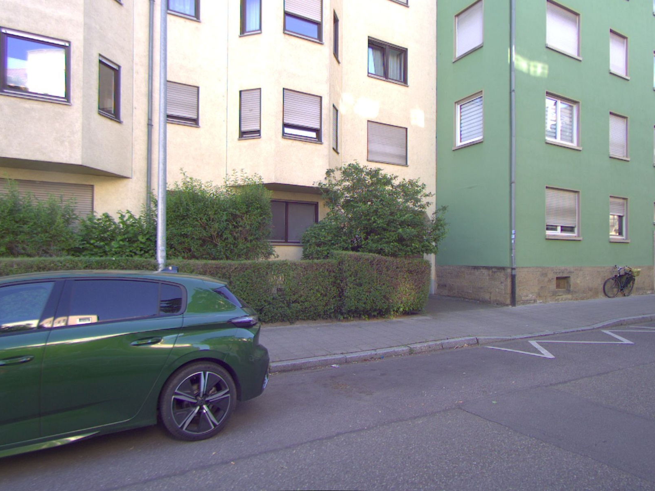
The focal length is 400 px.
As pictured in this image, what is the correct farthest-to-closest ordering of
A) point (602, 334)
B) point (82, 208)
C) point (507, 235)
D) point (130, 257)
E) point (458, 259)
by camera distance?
point (458, 259) > point (507, 235) > point (82, 208) > point (602, 334) > point (130, 257)

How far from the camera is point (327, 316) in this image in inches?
358

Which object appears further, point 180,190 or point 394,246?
point 394,246

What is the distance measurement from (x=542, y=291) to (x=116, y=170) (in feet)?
41.8

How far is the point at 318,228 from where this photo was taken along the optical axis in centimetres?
1012

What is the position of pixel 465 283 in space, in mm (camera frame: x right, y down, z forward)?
(4552, 1218, 13362)

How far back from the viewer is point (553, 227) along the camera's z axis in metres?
13.5

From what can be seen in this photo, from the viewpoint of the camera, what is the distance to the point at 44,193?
25.2ft

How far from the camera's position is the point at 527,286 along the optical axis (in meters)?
12.6

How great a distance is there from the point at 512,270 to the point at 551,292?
2.10 metres

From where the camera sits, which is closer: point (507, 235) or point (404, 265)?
point (404, 265)

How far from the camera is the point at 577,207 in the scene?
13993 mm

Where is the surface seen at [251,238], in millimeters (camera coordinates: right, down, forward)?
(-1753, -148, 9297)

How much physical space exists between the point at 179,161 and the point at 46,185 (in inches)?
117

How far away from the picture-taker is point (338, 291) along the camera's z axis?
361 inches

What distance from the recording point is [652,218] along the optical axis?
55.1 feet

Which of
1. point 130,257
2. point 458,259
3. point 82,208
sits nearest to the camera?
point 130,257

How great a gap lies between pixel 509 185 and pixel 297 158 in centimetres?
636

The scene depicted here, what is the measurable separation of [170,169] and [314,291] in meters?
4.97

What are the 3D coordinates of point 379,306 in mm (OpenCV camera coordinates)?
(1216, 1370, 9415)

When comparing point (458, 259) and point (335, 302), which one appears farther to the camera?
point (458, 259)

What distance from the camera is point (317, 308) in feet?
28.9

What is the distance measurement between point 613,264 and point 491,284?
5.53 m
